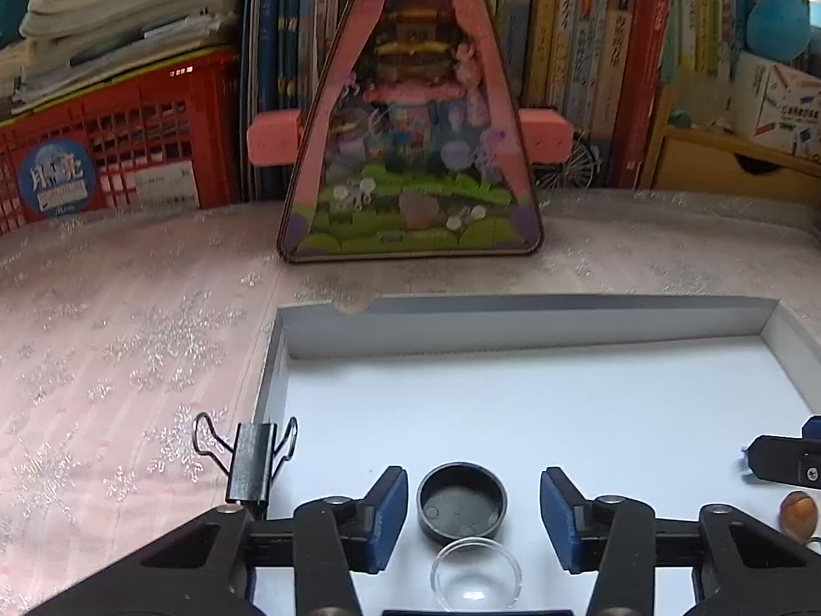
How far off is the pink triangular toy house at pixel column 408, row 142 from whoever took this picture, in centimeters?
Measured from the camera, the pink triangular toy house at pixel column 408, row 142 is 29.5 centimeters away.
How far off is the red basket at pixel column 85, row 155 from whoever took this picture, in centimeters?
Measured from the camera, the red basket at pixel column 85, row 155 is 30.1 centimeters away.
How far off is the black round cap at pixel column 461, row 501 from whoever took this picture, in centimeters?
Measured from the camera, the black round cap at pixel column 461, row 501 is 18.1 centimeters away.
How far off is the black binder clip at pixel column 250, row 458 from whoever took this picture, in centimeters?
Measured from the camera, the black binder clip at pixel column 250, row 458 is 15.6 centimeters away.
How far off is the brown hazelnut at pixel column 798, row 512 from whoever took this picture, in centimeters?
Measured from the camera, the brown hazelnut at pixel column 798, row 512 is 18.3 centimeters away.
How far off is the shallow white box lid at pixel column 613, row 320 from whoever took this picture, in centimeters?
Measured from the camera, the shallow white box lid at pixel column 613, row 320 is 26.4 centimeters away.
